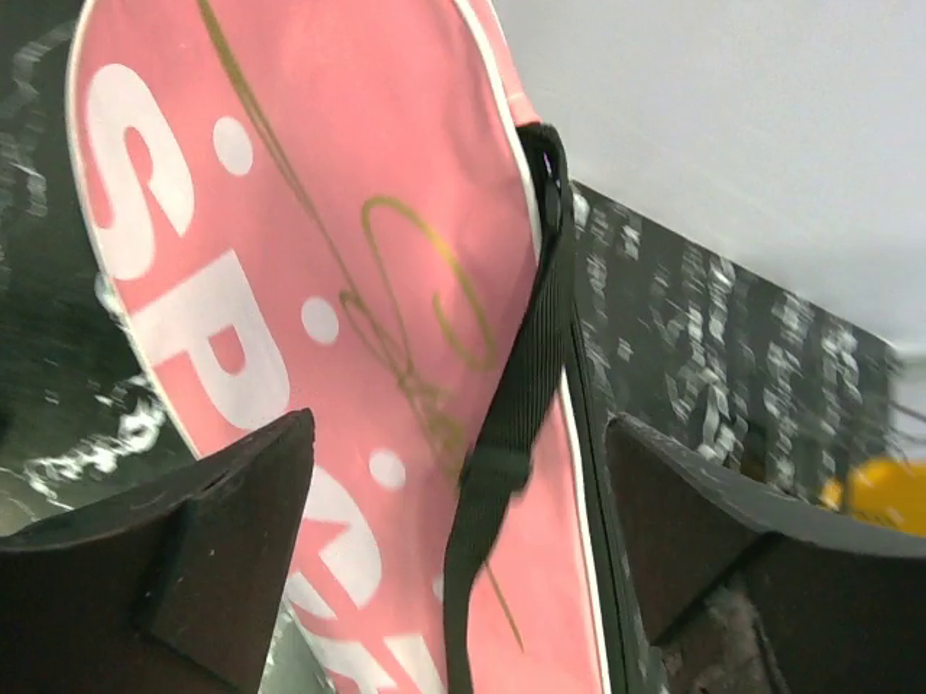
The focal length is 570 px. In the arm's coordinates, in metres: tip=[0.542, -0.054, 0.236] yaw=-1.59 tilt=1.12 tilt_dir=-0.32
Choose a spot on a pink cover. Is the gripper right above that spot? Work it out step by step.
Pink cover: at (313, 145)
Where the gripper would land: (265, 436)
Error right in the image: about -0.031 m, ignoring height (the point only appears right of the landing spot because of the viewpoint)
Error up in the image: about 0.091 m
Image right, in the arm's axes = (cos(yaw), sin(yaw)) = (cos(-1.59), sin(-1.59)) = (-0.019, -1.000)
Image up, in the arm's axes = (-sin(yaw), cos(yaw)) = (1.000, -0.019)
Move = error right * image right + error up * image up = -0.031 * (-0.019, -1.000) + 0.091 * (1.000, -0.019) = (0.092, 0.029) m
New position = tip + move = (0.542, -0.054) + (0.092, 0.029) = (0.634, -0.025) m
Length of the move = sqrt(0.092^2 + 0.029^2) = 0.096 m
Lined up (within 0.02 m)? 0.096 >= 0.02, so no
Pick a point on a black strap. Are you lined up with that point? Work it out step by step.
Black strap: at (497, 470)
Where the gripper would land: (265, 436)
Error right in the image: about 0.026 m
Error up in the image: about -0.012 m
Image right, in the arm's axes = (cos(yaw), sin(yaw)) = (cos(-1.59), sin(-1.59)) = (-0.019, -1.000)
Image up, in the arm's axes = (-sin(yaw), cos(yaw)) = (1.000, -0.019)
Move = error right * image right + error up * image up = 0.026 * (-0.019, -1.000) + (-0.012) * (1.000, -0.019) = (-0.012, -0.026) m
New position = tip + move = (0.542, -0.054) + (-0.012, -0.026) = (0.530, -0.080) m
Length of the move = sqrt((-0.012)^2 + (-0.026)^2) = 0.029 m
Lined up (within 0.02 m)? 0.029 >= 0.02, so no
